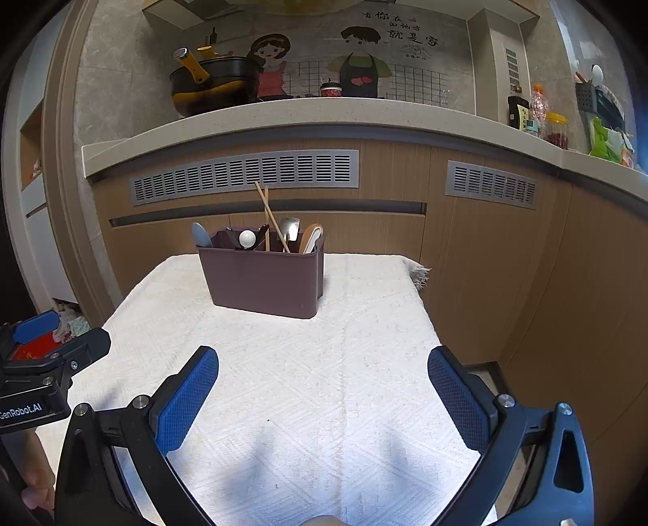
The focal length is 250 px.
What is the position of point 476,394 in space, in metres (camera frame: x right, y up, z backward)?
(0.054, -0.042, -0.068)

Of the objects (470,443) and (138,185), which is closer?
(470,443)

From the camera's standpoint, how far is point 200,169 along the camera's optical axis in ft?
1.580

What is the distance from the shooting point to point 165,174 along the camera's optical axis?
485mm

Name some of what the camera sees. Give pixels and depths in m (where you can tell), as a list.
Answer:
- metal spoon [289, 231]: 0.377 m
- chopsticks [270, 215]

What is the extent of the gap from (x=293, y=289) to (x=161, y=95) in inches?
43.44

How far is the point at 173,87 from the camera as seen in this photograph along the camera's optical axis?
508mm

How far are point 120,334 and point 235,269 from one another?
23.8 centimetres

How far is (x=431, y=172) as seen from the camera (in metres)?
0.460

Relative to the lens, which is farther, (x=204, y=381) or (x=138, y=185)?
(x=138, y=185)

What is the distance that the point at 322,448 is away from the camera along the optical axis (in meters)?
0.189

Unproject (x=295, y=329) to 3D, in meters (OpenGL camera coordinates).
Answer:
(-0.038, -0.077, -0.339)

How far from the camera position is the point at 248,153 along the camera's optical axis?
46.5 cm

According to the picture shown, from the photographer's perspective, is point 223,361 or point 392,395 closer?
point 392,395

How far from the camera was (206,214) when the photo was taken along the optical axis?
21.47 inches

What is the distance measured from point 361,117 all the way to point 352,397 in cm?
45.6

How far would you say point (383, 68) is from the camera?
75.5cm

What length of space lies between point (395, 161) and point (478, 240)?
0.280 meters
